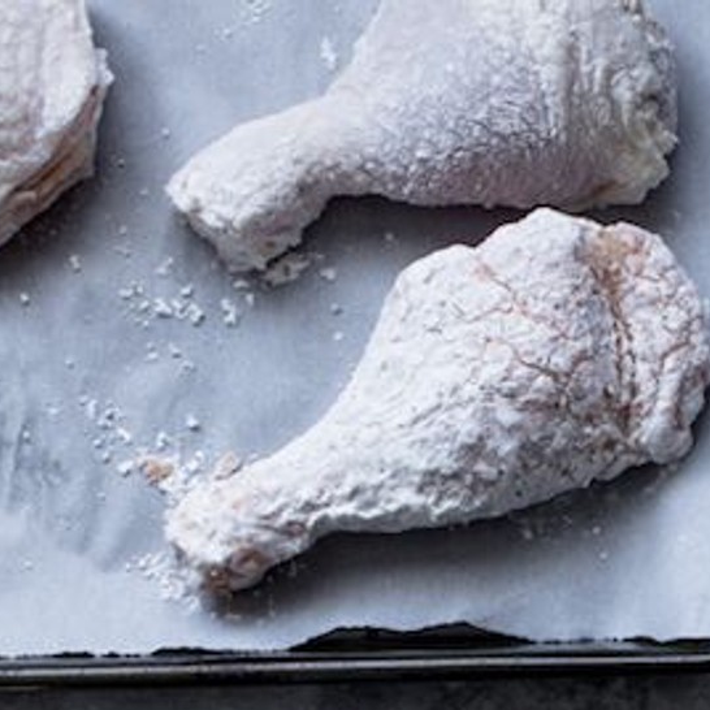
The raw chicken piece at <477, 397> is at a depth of 86 cm.
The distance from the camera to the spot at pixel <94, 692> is 89 cm.
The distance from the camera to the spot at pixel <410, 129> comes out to 88 cm.
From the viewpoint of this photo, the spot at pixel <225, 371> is 89 cm away.
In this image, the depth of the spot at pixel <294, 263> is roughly 89 cm.
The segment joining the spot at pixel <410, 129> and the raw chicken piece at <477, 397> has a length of 6 cm.
